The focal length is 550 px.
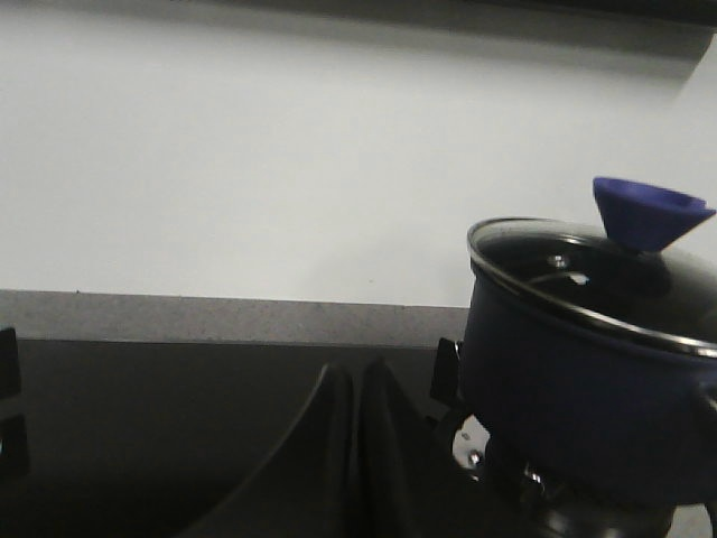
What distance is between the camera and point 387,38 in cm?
49.0

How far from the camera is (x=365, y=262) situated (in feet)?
1.843

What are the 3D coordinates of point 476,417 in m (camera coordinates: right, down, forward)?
(0.066, 0.095, 0.309)

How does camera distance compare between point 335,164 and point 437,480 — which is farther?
point 335,164

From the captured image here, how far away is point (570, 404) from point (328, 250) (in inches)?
13.04

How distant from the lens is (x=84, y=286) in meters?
0.533

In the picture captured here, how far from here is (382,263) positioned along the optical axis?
565 millimetres

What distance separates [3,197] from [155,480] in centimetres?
31.5

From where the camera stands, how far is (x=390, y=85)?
50.4 cm

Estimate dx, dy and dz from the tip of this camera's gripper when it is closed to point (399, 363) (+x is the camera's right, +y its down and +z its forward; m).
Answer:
(0.035, 0.067, 0.357)

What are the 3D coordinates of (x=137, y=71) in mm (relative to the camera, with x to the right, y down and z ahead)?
(-188, -149, 472)

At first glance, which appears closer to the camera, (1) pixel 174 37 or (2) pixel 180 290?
(1) pixel 174 37

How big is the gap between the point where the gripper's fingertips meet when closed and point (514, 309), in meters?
0.169

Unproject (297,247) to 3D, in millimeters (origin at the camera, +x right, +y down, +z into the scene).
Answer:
(-61, 0, 546)

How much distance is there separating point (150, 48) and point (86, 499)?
346 mm

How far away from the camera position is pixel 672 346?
0.224m

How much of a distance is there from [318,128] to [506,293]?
29.3 centimetres

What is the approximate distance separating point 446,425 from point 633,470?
0.487 feet

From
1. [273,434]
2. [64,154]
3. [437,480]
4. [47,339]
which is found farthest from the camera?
[64,154]

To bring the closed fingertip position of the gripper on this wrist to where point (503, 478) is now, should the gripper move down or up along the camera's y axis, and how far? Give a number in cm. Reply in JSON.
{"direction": "down", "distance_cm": 10.0}

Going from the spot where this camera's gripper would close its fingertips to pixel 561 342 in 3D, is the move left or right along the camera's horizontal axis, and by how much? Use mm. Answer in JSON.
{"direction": "right", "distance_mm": 91}

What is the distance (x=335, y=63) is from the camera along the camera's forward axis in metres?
0.491

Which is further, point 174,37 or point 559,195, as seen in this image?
point 559,195

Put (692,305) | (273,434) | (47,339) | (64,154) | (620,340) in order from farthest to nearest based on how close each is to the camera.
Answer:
(64,154) → (47,339) → (273,434) → (692,305) → (620,340)

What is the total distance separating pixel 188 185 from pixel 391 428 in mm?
462

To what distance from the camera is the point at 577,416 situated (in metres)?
0.252

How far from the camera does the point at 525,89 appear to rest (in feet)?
1.717
